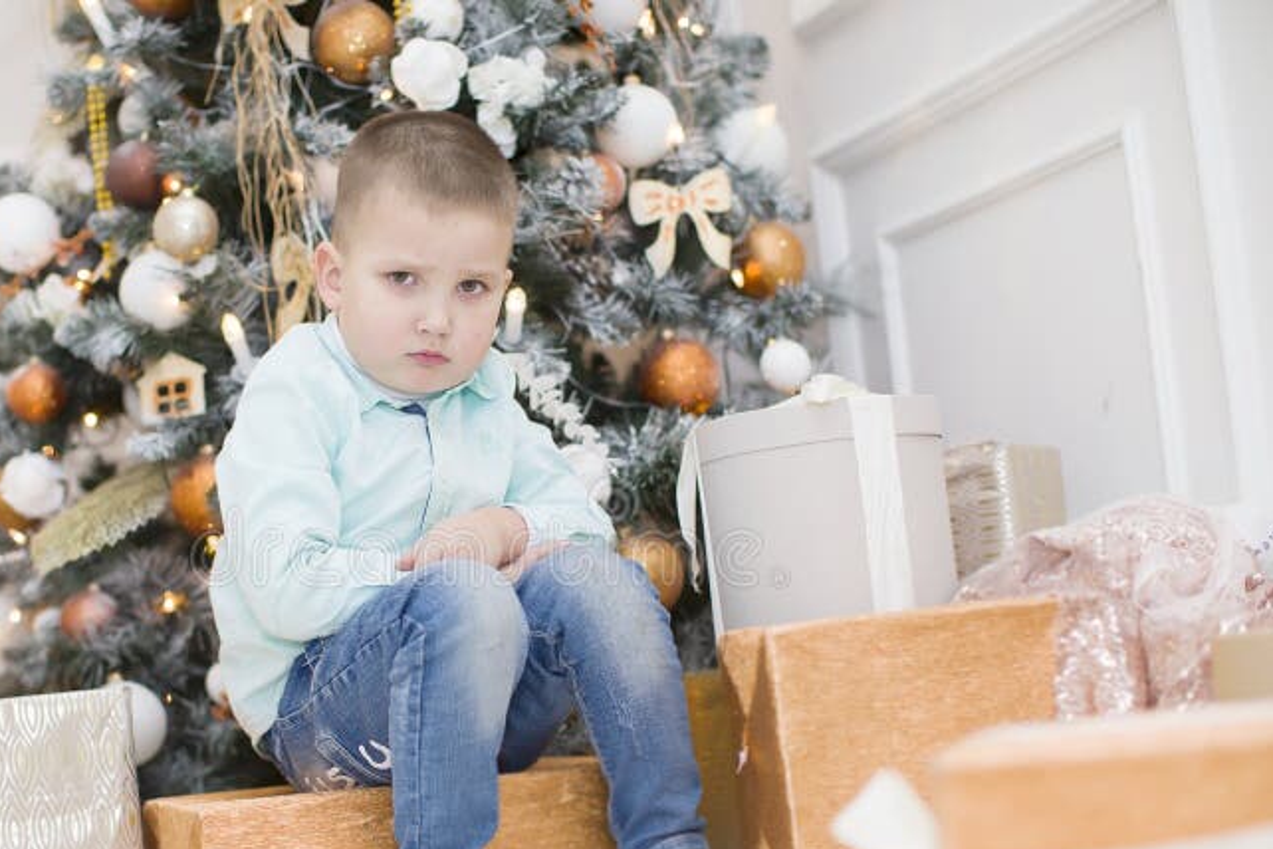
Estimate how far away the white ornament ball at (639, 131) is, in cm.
169.6
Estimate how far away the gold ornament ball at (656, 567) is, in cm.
162.3
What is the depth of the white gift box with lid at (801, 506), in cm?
129.7
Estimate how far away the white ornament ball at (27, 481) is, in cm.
180.8
